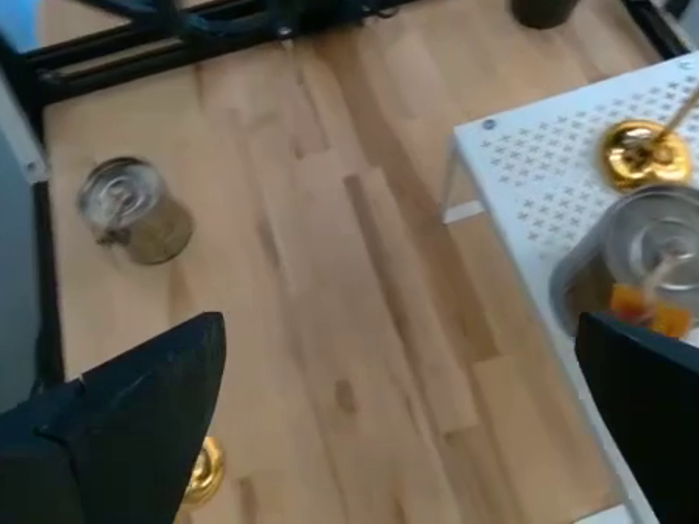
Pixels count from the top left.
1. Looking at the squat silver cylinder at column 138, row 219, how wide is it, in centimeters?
around 7.6 cm
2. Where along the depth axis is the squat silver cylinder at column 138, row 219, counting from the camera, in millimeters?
around 457 mm
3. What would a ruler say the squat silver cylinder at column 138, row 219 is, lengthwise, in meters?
around 0.113 m
